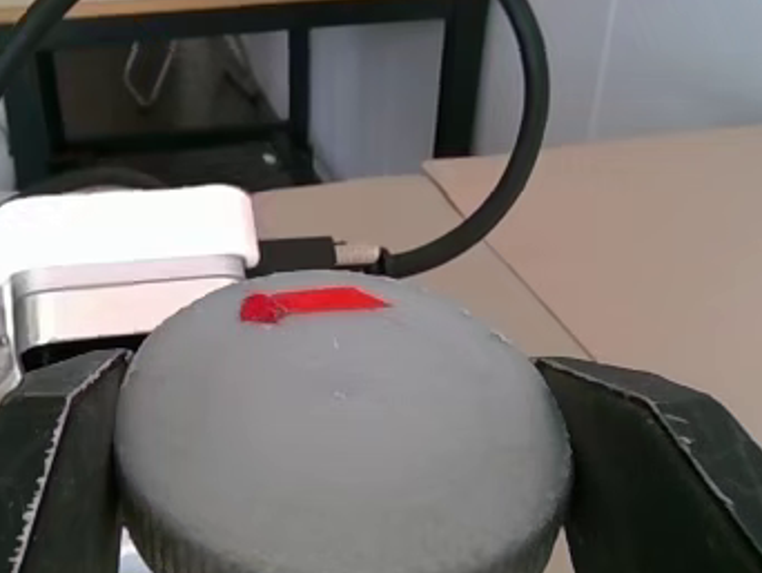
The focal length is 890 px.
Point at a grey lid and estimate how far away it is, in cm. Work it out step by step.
Position in the image: (348, 476)
Endpoints: (119, 464), (569, 464)
Size in the image = 569 - 119 = 450 px
Actual size ~ 4.5 cm
Depth = focal length * actual size / size in the image = 890 * 4.5 / 450 = 8.9 cm
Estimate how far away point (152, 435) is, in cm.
9.0
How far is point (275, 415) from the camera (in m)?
0.09
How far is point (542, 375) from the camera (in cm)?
10.1
